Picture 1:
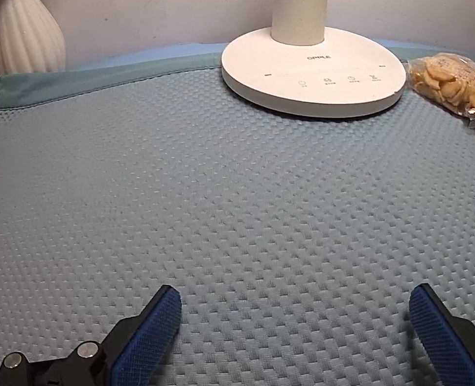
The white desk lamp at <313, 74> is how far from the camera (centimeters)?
21
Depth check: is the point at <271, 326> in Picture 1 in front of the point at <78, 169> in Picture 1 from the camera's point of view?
Yes
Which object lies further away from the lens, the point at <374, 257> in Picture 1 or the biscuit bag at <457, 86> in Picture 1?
biscuit bag at <457, 86> in Picture 1
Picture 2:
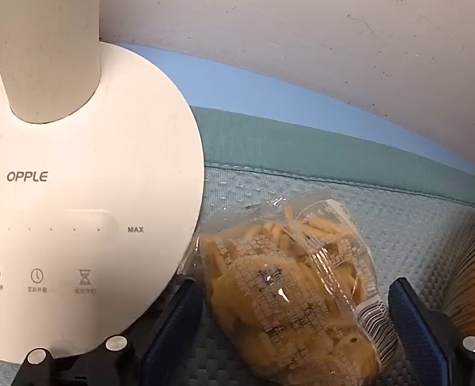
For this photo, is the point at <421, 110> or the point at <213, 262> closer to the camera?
point at <213, 262>
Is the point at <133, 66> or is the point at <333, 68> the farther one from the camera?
point at <333, 68>
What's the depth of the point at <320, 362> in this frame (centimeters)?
9
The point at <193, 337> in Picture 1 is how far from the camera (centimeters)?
11
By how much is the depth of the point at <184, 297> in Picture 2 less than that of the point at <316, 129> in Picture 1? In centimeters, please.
9
